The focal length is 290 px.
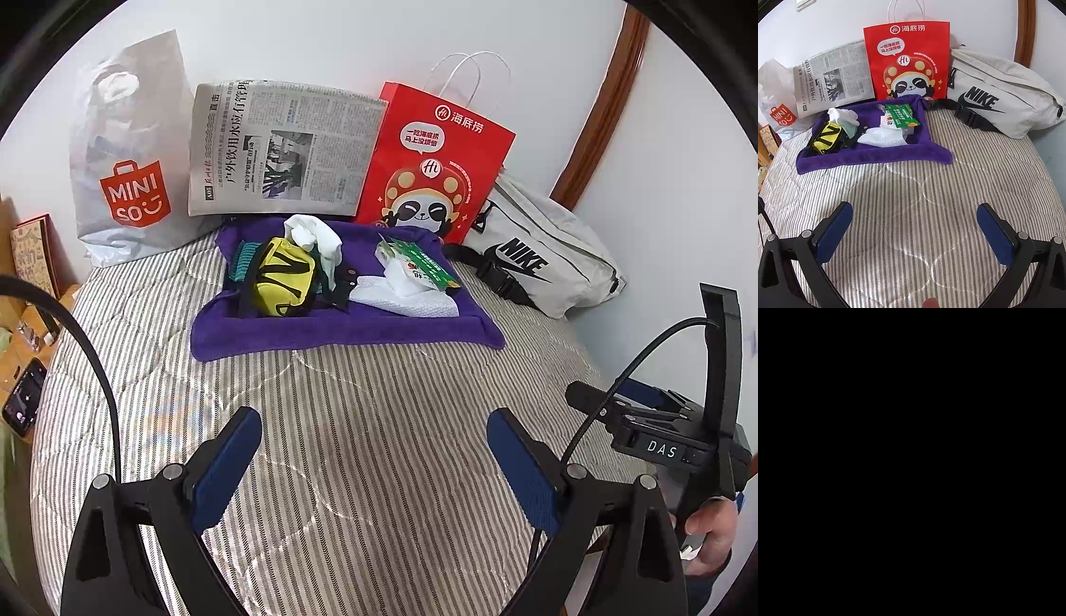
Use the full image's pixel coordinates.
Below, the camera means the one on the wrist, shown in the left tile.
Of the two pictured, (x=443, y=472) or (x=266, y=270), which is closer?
(x=443, y=472)

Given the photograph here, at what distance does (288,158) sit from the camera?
0.35 m

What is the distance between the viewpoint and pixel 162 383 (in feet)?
0.76

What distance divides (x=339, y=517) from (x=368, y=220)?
42.8cm

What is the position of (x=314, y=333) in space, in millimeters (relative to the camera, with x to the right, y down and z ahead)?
(-63, 4, 304)

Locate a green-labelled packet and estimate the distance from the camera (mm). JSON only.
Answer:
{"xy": [421, 265], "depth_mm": 401}

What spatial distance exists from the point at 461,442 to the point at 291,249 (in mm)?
303

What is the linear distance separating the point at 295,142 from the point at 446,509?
480 mm

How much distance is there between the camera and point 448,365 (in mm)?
358

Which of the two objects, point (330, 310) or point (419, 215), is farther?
point (419, 215)

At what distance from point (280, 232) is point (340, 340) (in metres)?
0.20

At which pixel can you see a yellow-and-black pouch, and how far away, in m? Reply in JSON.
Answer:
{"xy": [282, 278], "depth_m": 0.324}

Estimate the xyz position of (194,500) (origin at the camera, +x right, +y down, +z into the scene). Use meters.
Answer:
(-0.048, 0.046, 0.057)

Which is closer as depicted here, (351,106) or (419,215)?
(351,106)

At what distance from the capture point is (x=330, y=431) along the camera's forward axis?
10.26 inches

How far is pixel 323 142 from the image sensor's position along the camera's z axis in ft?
1.14

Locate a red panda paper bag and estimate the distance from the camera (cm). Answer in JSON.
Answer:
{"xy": [436, 161], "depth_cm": 40.9}

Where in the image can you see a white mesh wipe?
(408, 298)

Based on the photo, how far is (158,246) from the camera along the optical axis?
32.3cm

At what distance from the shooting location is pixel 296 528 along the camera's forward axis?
0.627 feet

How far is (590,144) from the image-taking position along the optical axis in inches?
18.83

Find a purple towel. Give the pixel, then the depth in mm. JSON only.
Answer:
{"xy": [332, 327], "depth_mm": 307}

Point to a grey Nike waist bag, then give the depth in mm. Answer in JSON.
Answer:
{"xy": [540, 252], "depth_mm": 470}
